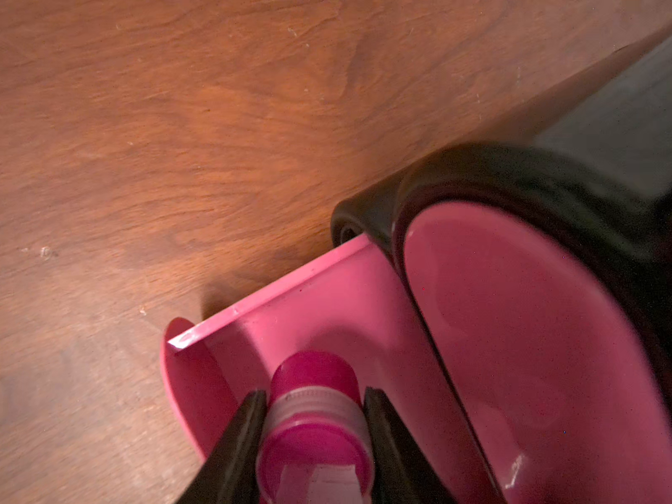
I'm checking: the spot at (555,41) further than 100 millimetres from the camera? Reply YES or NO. YES
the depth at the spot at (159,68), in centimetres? 12.1
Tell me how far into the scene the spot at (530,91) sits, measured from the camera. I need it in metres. 0.186
